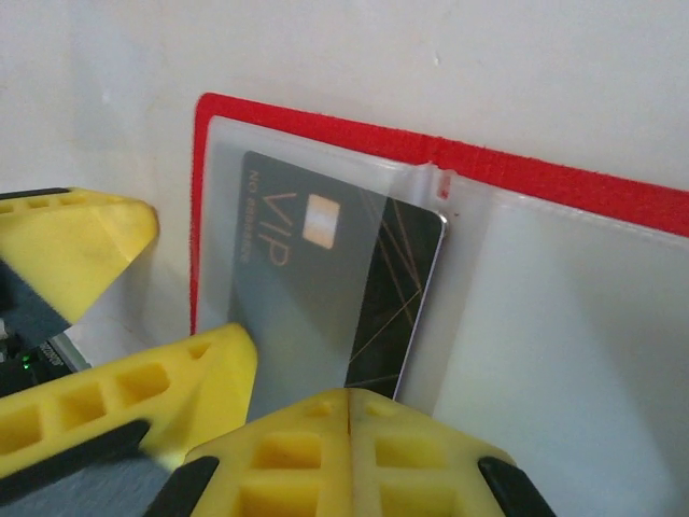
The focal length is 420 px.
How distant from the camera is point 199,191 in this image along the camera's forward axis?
0.491 ft

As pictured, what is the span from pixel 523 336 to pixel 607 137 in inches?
1.55

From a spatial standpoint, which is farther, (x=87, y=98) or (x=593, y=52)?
(x=87, y=98)

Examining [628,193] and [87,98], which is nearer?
[628,193]

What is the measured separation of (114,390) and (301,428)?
0.148 ft

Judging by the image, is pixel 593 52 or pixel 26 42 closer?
pixel 593 52

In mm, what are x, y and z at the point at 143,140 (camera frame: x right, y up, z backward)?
(-82, 49, -174)

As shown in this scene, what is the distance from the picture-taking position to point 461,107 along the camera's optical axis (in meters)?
0.086

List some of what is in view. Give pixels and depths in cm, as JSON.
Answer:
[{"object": "dark VIP card", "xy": [313, 279], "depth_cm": 10.2}]

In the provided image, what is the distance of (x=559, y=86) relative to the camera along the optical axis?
0.074m

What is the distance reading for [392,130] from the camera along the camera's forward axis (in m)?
0.096

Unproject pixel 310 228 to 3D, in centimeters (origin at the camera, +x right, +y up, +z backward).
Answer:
(-0.8, 0.7, -10.1)

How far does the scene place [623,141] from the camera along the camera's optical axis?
69 millimetres

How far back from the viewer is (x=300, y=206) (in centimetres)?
10.2

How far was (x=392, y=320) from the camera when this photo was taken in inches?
3.79

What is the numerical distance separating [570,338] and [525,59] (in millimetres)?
52

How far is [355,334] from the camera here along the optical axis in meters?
0.099

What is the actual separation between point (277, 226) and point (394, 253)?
0.033 meters
